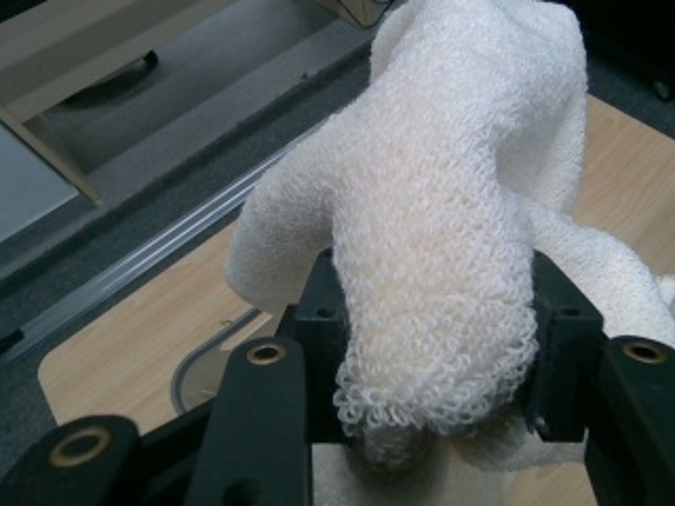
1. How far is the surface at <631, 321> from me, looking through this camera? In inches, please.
3.5 inches
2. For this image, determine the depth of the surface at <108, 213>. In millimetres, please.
1484 millimetres
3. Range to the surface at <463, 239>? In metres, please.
0.078 metres
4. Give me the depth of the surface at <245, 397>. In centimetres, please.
6.3 centimetres
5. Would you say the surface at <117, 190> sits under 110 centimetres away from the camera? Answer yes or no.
No
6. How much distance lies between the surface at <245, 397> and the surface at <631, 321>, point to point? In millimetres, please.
79 millimetres
